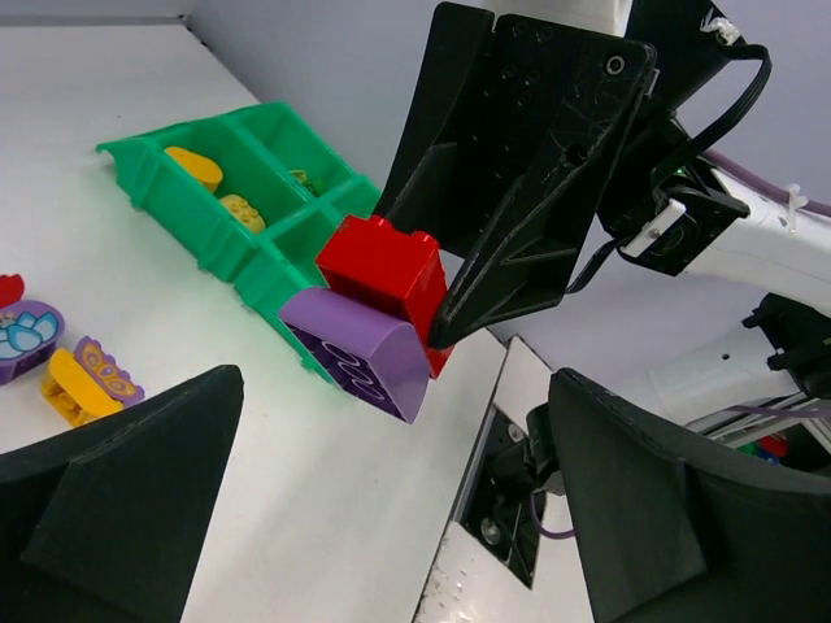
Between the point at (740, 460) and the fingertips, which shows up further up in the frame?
The fingertips.
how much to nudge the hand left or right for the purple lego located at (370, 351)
5 millimetres left.
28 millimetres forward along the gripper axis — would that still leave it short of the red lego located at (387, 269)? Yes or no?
No.
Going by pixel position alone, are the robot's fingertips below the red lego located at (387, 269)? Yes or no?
Yes.
